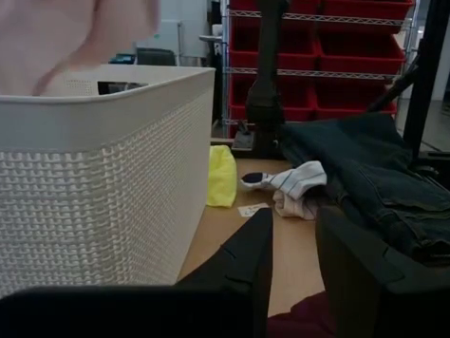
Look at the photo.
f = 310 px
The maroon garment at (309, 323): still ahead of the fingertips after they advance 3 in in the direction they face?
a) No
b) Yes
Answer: b
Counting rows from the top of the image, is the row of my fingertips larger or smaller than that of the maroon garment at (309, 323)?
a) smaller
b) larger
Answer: a
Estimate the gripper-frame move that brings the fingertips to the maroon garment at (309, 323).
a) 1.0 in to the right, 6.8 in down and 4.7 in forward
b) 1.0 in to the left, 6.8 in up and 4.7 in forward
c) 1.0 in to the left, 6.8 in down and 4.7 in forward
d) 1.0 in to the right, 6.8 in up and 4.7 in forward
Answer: a
